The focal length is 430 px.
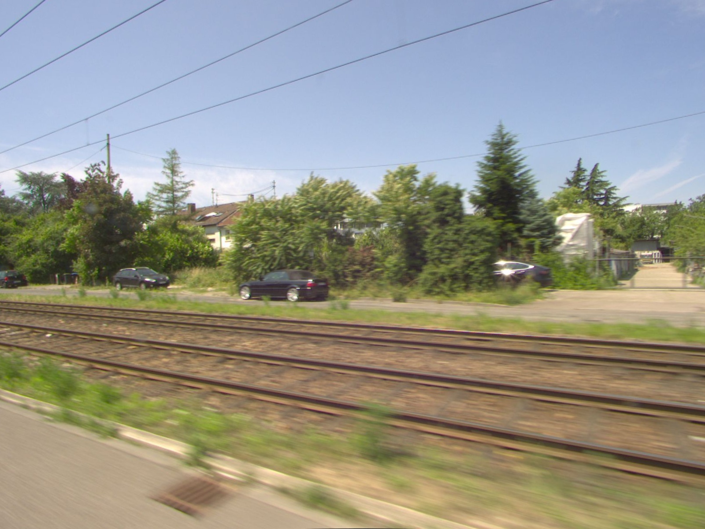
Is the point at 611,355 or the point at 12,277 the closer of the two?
the point at 611,355

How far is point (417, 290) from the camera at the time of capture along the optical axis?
1835 cm

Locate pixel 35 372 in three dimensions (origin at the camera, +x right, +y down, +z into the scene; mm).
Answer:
(-4609, 1508, 6350)

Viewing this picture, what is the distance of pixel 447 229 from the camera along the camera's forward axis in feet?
59.1

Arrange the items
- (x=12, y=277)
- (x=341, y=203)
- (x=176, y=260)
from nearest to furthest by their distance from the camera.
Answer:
1. (x=341, y=203)
2. (x=12, y=277)
3. (x=176, y=260)

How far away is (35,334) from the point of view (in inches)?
423

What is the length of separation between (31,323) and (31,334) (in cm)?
233

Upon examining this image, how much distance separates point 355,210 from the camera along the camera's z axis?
68.6 feet

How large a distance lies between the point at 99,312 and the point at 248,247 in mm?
8897

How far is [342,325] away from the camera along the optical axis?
1054 centimetres

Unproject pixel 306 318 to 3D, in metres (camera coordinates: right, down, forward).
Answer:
(-1.30, 1.47, 12.23)

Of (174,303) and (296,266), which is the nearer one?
(174,303)

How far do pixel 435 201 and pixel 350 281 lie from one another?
5.39 meters

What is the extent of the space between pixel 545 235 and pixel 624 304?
34.5ft

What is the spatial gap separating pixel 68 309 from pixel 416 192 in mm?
15815

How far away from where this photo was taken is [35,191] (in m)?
75.8

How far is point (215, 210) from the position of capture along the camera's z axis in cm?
6543

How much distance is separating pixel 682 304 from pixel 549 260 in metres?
7.82

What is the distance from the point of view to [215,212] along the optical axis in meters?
64.6

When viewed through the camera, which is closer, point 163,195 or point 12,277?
point 12,277

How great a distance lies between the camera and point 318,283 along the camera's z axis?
18304 millimetres

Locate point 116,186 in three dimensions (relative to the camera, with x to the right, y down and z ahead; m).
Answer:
(-18.47, -5.89, 34.31)

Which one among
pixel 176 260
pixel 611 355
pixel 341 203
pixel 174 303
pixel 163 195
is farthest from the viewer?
pixel 163 195
